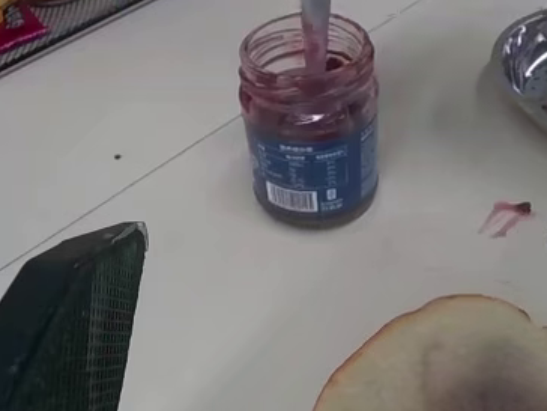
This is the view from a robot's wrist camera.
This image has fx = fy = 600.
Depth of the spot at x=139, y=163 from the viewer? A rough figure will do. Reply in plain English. Its depth is about 32 centimeters.
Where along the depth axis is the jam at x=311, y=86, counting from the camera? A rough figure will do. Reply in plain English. Its depth is about 23 centimeters.
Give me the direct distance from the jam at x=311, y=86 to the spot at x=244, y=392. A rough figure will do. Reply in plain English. Just about 12 centimeters.
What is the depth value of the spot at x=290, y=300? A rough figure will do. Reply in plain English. The depth is 25 centimeters.
